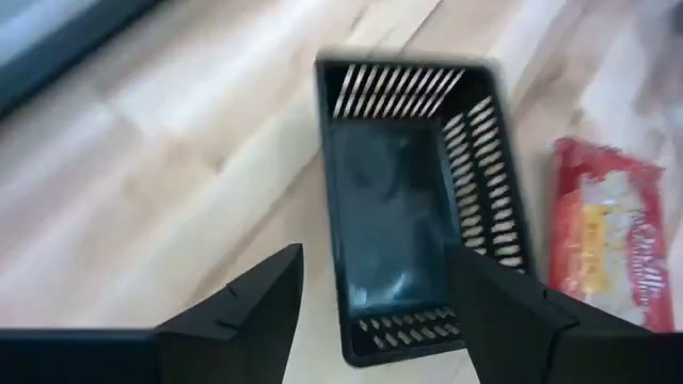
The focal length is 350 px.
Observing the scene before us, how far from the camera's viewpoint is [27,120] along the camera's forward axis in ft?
0.613

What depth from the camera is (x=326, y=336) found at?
202 mm

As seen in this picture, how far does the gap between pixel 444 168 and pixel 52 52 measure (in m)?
0.241

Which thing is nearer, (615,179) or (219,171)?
(219,171)

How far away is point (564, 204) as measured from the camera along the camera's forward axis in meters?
0.241

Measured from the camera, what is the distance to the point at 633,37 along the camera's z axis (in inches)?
12.54

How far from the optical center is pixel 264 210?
0.683 ft

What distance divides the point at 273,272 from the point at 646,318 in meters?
0.281

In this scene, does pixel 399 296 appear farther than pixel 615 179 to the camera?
No

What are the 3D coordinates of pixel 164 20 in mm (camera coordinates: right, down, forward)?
(-113, -110, 216)

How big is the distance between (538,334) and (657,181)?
288mm

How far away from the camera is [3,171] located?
0.180 meters

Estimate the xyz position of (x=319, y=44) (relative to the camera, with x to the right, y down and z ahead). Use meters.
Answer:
(-0.017, -0.105, 0.239)

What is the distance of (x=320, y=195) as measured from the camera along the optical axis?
0.218 m

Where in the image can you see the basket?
[416, 213]

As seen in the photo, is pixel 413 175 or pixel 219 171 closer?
pixel 219 171

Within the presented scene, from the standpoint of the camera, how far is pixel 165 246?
19.1cm

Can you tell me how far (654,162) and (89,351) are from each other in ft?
1.283
